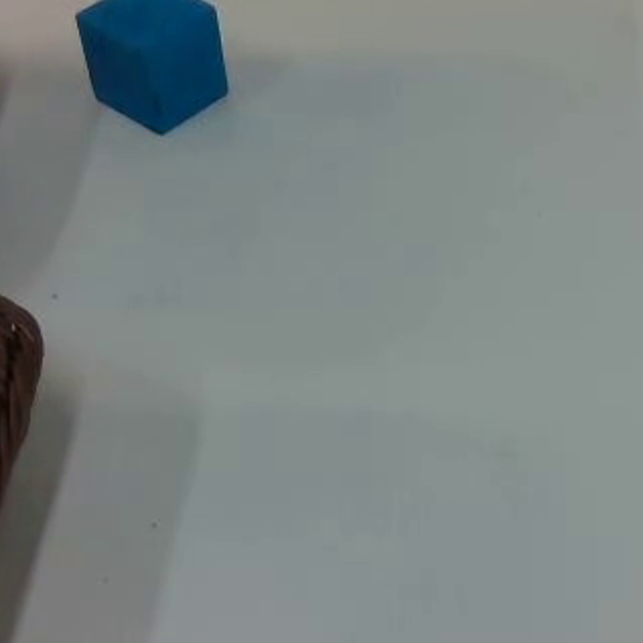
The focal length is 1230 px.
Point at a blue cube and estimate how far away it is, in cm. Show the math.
Pixel: (153, 51)
Edge pixels: (93, 88), (217, 20)
Apparent span = sqrt((217 - 93)**2 + (88 - 20)**2) = 141 px
Physical span ~ 7.4 cm
Distance from the camera = focal length * physical span / apparent span = 1230 * 7.4 / 141 = 64.6 cm
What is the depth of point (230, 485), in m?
0.484
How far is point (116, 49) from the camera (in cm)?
60.1
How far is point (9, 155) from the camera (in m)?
0.617
